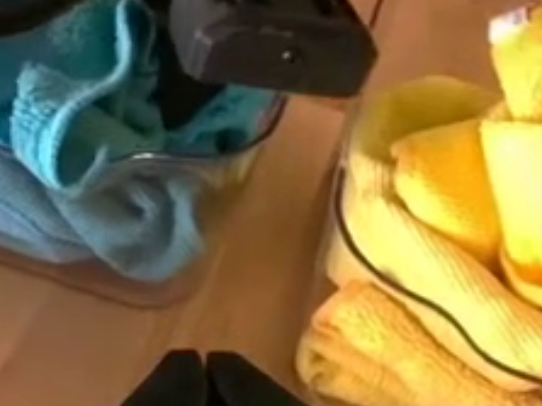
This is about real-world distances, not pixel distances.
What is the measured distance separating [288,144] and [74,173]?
0.157 meters

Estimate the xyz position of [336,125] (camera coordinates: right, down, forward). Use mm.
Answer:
(31, -39, 417)

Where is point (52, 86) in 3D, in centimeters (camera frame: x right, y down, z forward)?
(-7.4, -3.9, 25.9)

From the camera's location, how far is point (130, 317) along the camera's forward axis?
322 millimetres

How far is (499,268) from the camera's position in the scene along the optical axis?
0.268 metres

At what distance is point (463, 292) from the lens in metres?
0.258

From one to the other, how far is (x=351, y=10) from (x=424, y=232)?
79 mm

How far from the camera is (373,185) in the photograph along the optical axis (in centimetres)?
28.0

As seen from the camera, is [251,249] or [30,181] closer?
[30,181]

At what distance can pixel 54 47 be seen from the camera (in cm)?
26.6

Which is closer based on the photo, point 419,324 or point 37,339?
point 419,324

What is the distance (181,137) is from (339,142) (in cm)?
13.9

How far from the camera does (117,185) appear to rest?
285 mm

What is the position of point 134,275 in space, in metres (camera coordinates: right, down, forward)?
(-0.056, 0.030, 0.314)

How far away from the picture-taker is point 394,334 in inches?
10.68

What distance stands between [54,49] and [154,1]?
0.125 feet

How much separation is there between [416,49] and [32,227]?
25.7cm

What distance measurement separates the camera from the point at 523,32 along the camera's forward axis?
0.293m

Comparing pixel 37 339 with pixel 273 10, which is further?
pixel 37 339

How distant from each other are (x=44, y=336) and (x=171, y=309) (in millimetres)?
54

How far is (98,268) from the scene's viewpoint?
33.4 cm

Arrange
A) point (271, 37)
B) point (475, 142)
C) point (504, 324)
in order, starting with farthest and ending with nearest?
point (475, 142), point (504, 324), point (271, 37)

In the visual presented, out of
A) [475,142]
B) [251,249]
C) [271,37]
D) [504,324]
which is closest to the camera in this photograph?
[271,37]
